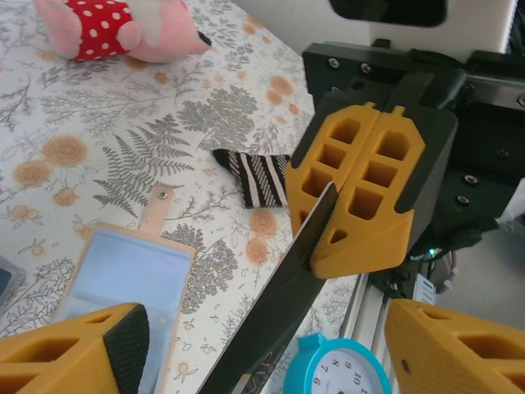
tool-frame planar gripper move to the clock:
Right by 77 mm and down by 226 mm
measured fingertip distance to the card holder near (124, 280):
243 mm
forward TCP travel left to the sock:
322 mm
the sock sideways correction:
Left by 10 mm
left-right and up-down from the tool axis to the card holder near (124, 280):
Left by 128 mm and down by 125 mm
